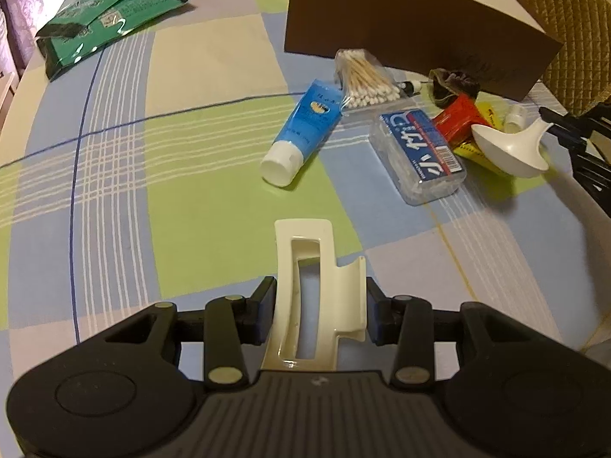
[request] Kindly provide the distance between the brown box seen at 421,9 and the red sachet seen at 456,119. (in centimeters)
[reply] 12.6cm.
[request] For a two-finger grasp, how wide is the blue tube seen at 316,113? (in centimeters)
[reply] 3.2cm.
